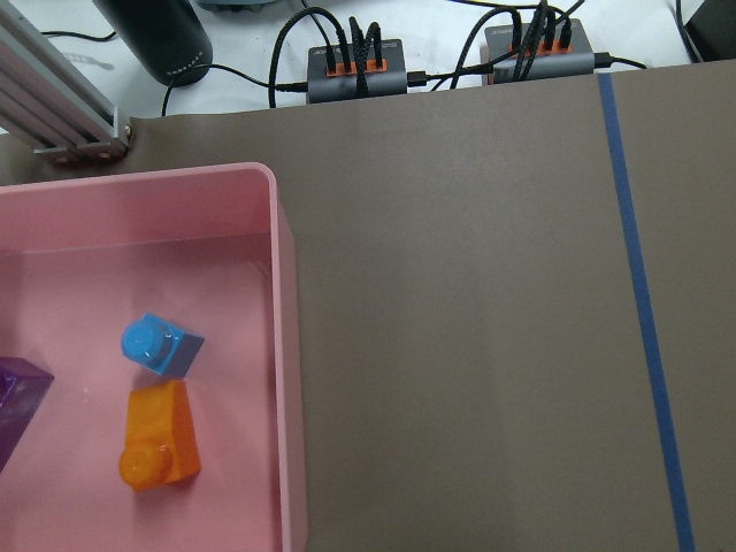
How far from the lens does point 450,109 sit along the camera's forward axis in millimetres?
415

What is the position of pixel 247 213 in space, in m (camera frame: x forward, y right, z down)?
(0.363, -0.083, -0.042)

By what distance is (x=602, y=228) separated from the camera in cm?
38.9

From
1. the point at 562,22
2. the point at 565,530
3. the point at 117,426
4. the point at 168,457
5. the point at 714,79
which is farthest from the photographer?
the point at 562,22

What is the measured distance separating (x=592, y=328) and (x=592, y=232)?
0.230 feet

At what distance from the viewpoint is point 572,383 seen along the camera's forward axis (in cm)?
36.7

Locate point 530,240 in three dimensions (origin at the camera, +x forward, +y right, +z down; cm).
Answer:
(39.0, 11.8, -2.4)

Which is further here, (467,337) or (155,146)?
(155,146)

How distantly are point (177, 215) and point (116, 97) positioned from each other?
28.4cm

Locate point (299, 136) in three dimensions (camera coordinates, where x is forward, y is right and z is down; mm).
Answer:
(417, -55, -108)

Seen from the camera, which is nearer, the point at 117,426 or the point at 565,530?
the point at 565,530

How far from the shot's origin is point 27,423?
37.6 cm

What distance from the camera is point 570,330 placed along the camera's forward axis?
1.229 feet

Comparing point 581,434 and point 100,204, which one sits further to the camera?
point 581,434

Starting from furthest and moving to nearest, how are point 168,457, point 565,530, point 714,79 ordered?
1. point 714,79
2. point 565,530
3. point 168,457

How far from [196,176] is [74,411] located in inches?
8.01

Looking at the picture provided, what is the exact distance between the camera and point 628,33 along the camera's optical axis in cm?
53.5

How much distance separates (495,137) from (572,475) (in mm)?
248

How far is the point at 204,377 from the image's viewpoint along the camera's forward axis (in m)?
0.38

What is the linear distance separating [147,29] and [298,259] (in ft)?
0.86

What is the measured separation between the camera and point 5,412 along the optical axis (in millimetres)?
351

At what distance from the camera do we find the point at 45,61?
0.33 metres

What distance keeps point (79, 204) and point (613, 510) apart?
0.39 m
